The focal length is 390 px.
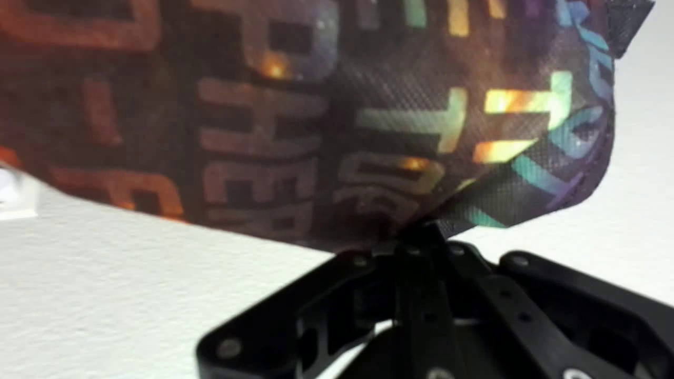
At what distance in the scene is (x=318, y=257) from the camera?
459mm

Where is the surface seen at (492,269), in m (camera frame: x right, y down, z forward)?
(0.047, 0.025, 0.119)

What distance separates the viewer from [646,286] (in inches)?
21.57

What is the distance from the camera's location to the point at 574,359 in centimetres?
7.4

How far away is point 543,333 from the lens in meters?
0.082

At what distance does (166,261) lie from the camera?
420 mm

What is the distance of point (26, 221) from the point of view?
415 mm

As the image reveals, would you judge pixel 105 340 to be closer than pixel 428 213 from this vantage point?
No

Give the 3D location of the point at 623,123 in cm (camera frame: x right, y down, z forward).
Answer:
(46.7, -10.9, 63.7)

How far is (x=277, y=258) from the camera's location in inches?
17.53

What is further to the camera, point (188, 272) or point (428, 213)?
point (188, 272)

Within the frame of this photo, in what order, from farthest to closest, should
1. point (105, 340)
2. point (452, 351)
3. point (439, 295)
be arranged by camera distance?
point (105, 340) → point (439, 295) → point (452, 351)

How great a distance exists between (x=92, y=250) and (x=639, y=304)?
18.21 inches

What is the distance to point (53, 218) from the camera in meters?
0.420

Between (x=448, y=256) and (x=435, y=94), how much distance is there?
5.5 centimetres

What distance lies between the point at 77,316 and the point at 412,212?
1.296 ft

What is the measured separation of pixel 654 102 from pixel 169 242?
0.786m

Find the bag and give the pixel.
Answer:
[284, 132]
